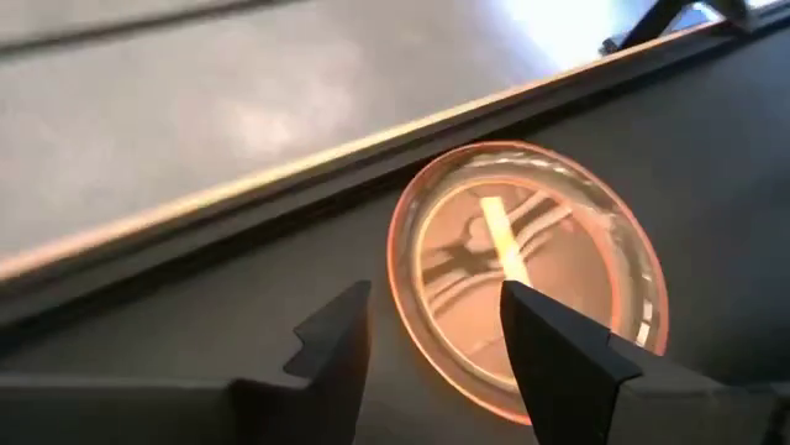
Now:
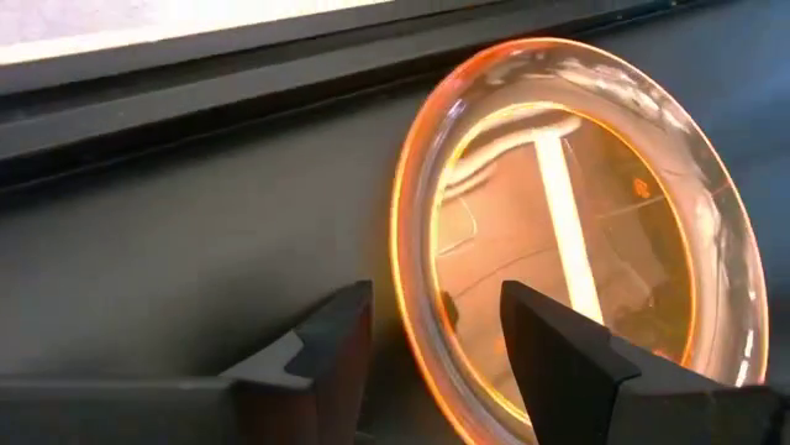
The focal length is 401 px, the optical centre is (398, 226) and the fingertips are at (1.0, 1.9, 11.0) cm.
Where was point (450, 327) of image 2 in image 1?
[435, 321]
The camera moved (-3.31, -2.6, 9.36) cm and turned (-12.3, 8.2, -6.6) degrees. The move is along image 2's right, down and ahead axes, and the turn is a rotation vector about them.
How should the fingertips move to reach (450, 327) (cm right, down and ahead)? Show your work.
Same point in image 1: (435, 321)
Lens distortion: small
With the camera's turn undone = (435, 321) rotated by (12.3, -8.2, 6.6) degrees = (371, 233)
Parallax in y = 233 - 327 = -94 px
Pixels from centre = 233 - 226 = 7 px
Depth = (focal length * move down - pixels from centre * move ahead) / parallax = (401 * (-2.6) - 7 * 9.36) / (-94) = (-1042.6 - 65.52) / (-94) = -1108.12 / (-94) = 11.8 cm
Right of the camera = (x - centre x) * depth / focal length = (450 - 398) * 11.8 / 401 = 1.5 cm
Down from the camera = (y - centre y) * depth / focal length = (327 - 226) * 11.8 / 401 = 3.0 cm
From the fingertips = (right, down, depth) - fingertips = (1.5, 3.0, 11.8) - (1.0, 1.9, 11.0) = (0.5, 1.1, 0.8) cm
Between the fingers? maybe
